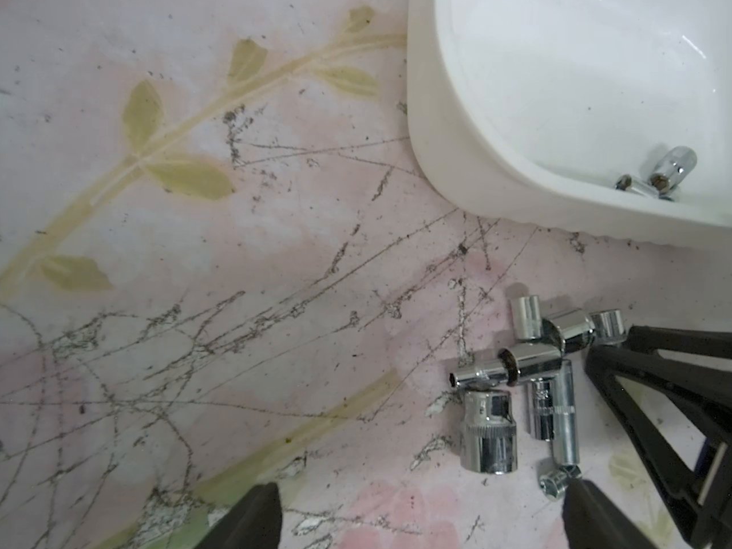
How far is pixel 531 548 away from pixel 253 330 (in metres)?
0.150

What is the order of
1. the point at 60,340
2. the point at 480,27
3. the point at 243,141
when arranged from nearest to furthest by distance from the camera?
the point at 60,340 < the point at 243,141 < the point at 480,27

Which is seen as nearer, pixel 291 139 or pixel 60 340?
pixel 60 340

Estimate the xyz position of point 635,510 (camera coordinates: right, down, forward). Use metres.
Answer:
(0.138, 0.113, 0.174)

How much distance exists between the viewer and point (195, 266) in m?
0.153

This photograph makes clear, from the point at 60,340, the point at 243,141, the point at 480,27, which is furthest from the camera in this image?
the point at 480,27

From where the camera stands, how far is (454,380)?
16.2 cm

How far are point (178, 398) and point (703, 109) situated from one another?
329mm

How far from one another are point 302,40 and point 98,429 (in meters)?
0.159

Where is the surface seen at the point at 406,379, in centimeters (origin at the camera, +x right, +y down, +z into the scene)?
(1.8, 4.2, 16.2)

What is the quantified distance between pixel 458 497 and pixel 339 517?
1.98 inches

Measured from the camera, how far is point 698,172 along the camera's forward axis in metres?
0.215

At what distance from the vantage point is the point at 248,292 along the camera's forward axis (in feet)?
0.508

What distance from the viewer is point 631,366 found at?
0.518ft

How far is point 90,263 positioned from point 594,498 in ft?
0.542

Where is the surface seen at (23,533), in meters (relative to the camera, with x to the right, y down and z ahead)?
(-0.101, 0.074, 0.131)

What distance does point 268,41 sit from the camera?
0.567ft

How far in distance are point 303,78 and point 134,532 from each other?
169 mm

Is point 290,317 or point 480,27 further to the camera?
point 480,27

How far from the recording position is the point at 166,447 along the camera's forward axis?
0.141 meters

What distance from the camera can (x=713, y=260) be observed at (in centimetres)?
21.2

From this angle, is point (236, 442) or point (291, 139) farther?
point (291, 139)

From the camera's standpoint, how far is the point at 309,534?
0.475ft
